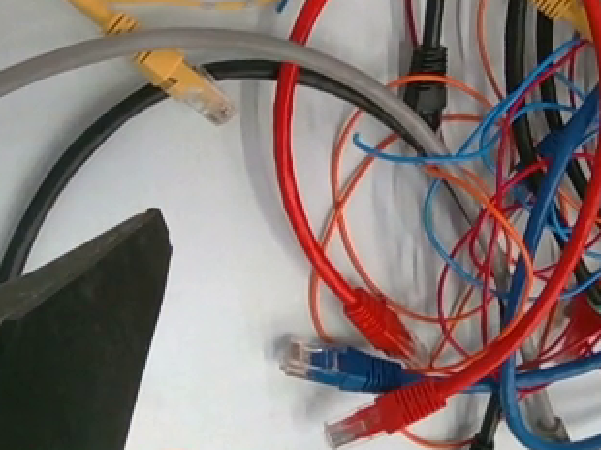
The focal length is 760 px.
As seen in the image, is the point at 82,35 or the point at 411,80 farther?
the point at 411,80

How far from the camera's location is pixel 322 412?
289 millimetres

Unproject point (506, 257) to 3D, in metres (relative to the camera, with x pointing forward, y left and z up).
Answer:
(0.283, -0.078, -0.012)

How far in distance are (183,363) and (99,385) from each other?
0.141m

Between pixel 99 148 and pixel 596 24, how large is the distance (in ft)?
0.542

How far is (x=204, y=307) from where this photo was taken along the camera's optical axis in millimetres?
259

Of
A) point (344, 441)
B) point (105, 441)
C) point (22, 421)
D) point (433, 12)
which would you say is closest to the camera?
point (22, 421)

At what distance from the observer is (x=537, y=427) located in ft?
1.076

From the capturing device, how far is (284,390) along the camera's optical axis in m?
0.280

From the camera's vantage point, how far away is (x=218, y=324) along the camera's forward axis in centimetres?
26.3

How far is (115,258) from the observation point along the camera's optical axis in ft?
0.417

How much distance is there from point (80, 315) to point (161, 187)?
13.1 centimetres

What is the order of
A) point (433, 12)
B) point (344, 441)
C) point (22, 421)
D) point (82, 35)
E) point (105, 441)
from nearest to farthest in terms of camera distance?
1. point (22, 421)
2. point (105, 441)
3. point (82, 35)
4. point (433, 12)
5. point (344, 441)

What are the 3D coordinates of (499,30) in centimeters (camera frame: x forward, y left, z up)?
(27.2, -7.4, 7.3)

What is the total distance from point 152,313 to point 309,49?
10.5 cm

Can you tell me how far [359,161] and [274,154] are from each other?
0.105ft

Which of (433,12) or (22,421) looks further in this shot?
(433,12)

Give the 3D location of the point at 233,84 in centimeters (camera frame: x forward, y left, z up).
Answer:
(24.2, 2.1, 4.5)

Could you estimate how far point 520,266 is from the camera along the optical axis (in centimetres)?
26.7

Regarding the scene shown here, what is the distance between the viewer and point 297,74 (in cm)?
24.2

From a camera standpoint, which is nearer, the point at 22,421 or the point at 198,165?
the point at 22,421

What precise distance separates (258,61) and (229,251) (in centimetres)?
6.4

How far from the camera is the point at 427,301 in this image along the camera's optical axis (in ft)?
0.962
